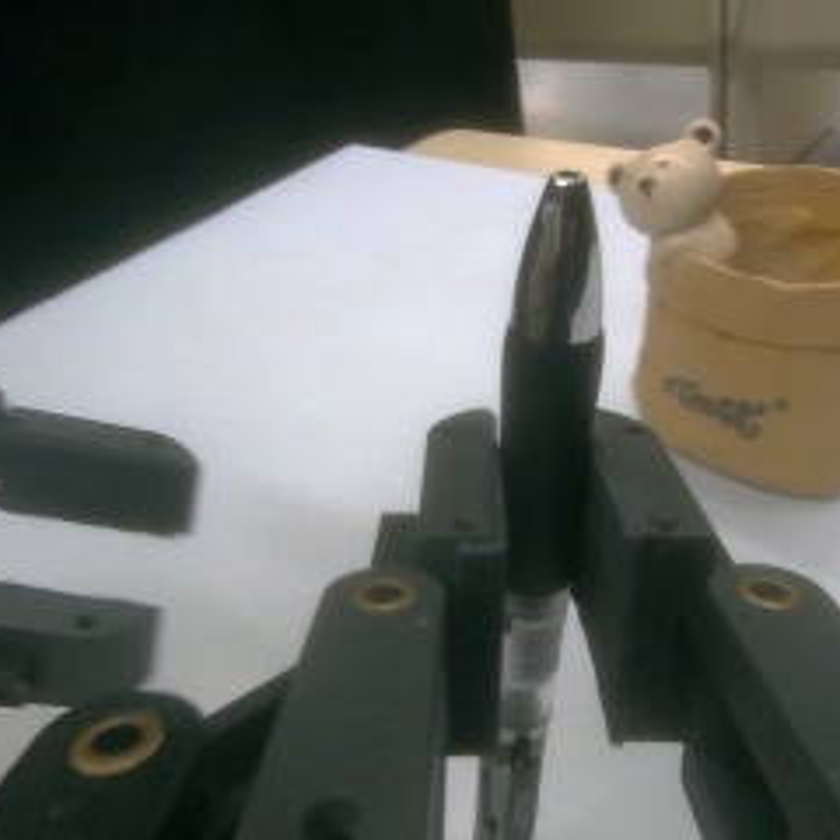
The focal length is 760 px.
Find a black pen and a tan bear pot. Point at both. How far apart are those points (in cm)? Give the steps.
Black pen: pixel (554, 337), depth: about 8.3 cm
Tan bear pot: pixel (782, 327), depth: about 19.6 cm
Difference in the image plane: about 7.3 cm
Depth difference = 19.6 - 8.3 = 11.3 cm
Straight-line distance = sqrt(difference in the image plane^2 + depth difference^2) = sqrt(7.3^2 + 11.3^2) = 13.5 cm
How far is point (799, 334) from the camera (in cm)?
19.5
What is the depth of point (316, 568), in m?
0.25
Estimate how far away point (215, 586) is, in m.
0.25
